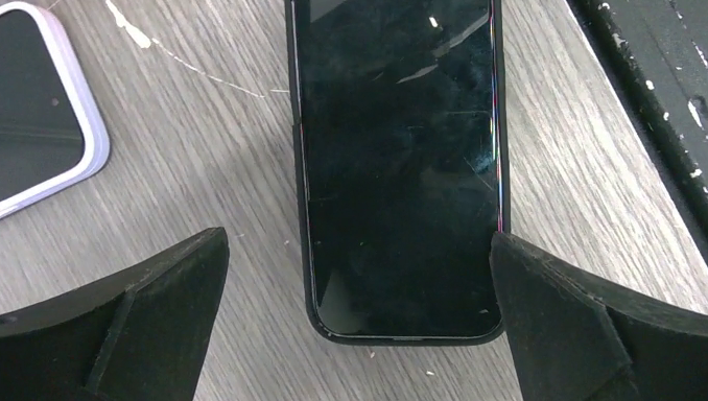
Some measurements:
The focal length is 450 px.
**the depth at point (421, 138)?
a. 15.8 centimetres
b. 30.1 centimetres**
a

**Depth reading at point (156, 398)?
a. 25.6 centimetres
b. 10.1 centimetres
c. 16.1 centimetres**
b

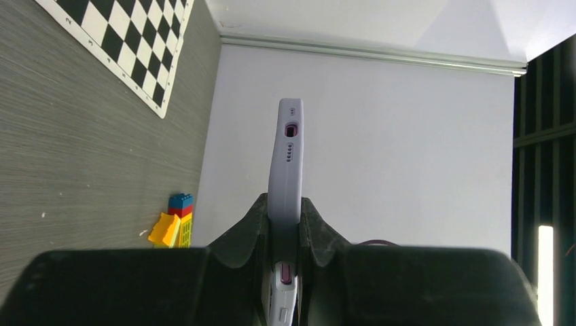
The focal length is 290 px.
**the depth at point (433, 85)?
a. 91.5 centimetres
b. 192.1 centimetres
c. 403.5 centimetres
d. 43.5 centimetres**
a

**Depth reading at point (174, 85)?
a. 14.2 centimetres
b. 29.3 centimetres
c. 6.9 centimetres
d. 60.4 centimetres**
d

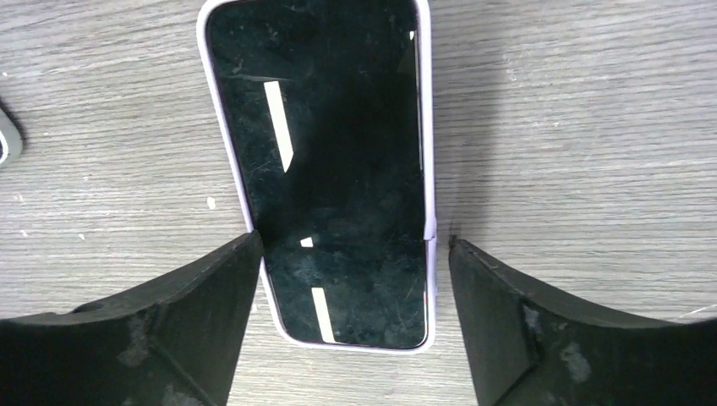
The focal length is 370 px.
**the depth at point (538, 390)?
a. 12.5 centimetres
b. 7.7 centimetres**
b

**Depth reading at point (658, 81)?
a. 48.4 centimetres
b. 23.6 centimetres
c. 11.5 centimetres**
c

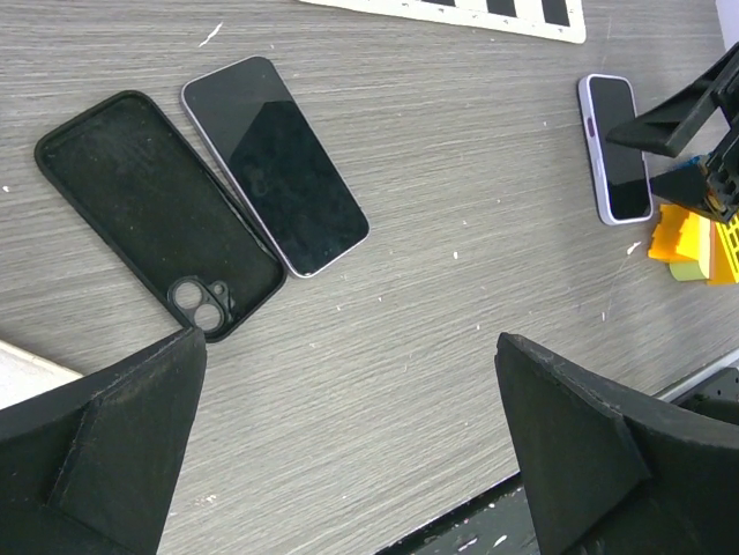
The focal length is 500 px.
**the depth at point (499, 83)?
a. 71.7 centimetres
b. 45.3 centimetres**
b

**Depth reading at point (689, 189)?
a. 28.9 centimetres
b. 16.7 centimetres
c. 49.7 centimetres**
c

